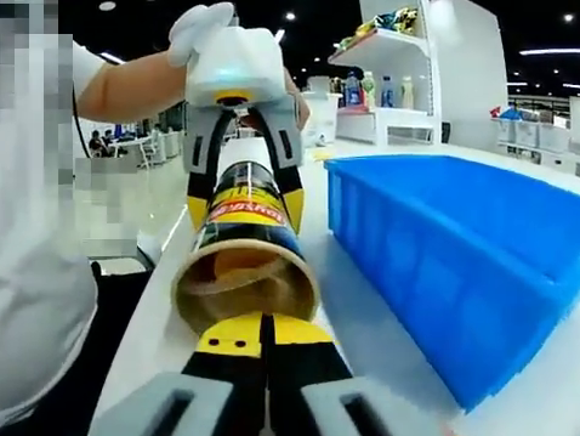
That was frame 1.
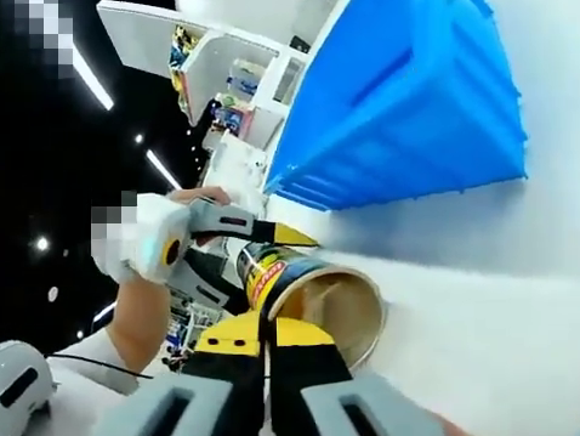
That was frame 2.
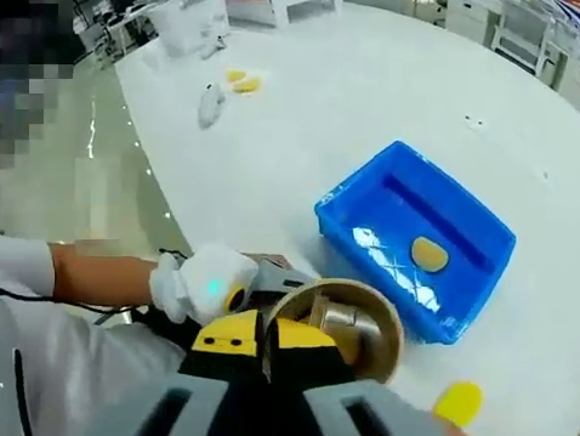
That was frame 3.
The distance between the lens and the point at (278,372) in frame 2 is 2.8 inches.
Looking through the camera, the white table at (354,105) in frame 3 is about 19.3 inches away.
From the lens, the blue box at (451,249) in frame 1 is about 3.4 inches away.
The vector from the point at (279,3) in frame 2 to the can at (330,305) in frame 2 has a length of 118.3 inches.
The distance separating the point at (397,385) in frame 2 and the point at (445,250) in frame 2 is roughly 2.9 inches.
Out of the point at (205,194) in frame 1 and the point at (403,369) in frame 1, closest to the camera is the point at (403,369) in frame 1.
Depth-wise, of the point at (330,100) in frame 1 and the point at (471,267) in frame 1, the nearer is the point at (471,267) in frame 1.
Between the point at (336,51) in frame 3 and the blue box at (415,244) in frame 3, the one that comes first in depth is the blue box at (415,244) in frame 3.
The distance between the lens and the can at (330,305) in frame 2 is 5.7 inches.
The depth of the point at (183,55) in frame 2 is 38.7 inches.
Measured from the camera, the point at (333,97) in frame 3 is 20.2 inches away.
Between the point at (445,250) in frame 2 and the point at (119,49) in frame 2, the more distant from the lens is the point at (119,49) in frame 2.
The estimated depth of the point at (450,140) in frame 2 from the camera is 2.8 inches.
